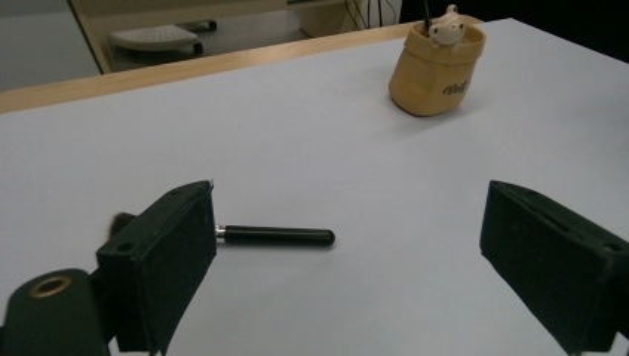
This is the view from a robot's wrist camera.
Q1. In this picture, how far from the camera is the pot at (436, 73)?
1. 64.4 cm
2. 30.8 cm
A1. 2.

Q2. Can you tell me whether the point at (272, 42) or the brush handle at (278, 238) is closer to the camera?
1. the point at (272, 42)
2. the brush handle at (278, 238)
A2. 2.

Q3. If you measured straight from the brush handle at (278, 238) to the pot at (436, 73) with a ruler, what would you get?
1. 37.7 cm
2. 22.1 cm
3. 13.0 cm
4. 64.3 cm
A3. 2.

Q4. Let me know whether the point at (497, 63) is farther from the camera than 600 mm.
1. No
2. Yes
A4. 1.

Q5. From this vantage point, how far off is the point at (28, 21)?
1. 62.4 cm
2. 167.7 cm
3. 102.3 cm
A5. 3.

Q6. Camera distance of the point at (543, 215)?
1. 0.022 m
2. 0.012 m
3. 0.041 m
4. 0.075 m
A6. 4.

